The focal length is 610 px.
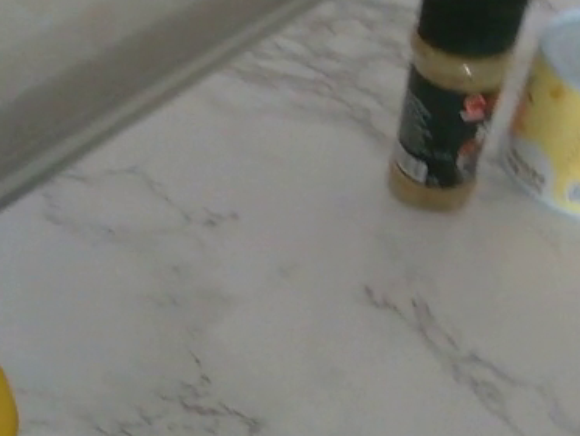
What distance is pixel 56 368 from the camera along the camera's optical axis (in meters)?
0.211

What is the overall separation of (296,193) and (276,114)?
2.24 inches

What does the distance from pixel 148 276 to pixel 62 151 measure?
0.093m

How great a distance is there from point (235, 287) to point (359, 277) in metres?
0.049

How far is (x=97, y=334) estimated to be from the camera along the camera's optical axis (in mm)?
221

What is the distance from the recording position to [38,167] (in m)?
0.287

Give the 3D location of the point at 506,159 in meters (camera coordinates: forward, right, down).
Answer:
(0.287, 0.103, -0.028)

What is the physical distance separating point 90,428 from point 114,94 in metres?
0.232

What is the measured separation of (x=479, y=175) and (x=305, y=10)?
0.585 feet

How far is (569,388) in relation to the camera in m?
0.212

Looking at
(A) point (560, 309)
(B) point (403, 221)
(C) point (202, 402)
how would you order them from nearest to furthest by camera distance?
(C) point (202, 402) < (A) point (560, 309) < (B) point (403, 221)

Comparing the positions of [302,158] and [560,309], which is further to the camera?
[302,158]

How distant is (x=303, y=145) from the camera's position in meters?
0.293

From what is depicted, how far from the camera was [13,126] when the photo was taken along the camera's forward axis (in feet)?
1.067

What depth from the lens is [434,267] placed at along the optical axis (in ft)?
0.809

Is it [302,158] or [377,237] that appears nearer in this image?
[377,237]

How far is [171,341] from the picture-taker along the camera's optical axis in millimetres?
220

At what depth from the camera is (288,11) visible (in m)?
0.398

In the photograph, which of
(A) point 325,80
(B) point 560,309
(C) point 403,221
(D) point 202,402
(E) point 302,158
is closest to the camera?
(D) point 202,402

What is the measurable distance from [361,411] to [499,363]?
2.18 inches

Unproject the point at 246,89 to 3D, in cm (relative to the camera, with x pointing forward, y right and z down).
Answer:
(32.2, -2.3, -6.8)

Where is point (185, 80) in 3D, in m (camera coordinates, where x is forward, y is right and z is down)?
(0.334, -0.057, -0.075)

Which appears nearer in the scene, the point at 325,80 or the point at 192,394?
the point at 192,394
